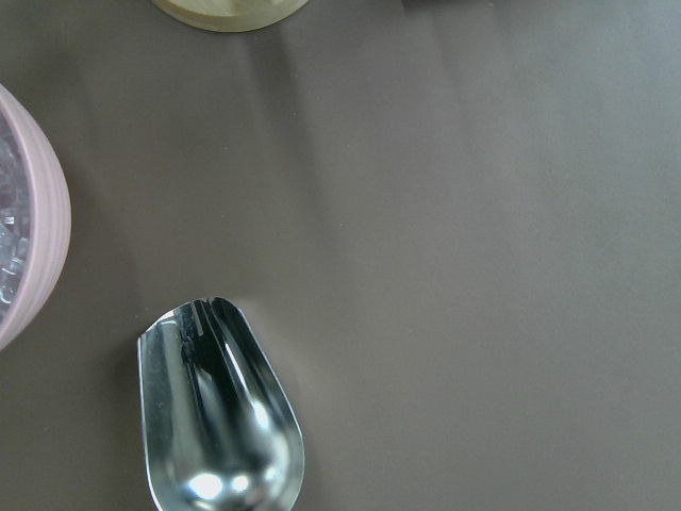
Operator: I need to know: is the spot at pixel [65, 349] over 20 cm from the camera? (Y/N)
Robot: Y
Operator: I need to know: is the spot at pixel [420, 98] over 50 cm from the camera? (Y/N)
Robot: N
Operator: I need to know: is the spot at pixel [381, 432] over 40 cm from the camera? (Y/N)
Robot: N
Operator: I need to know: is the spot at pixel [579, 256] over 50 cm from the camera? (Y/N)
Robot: N
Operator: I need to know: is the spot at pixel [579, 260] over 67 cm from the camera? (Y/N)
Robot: N
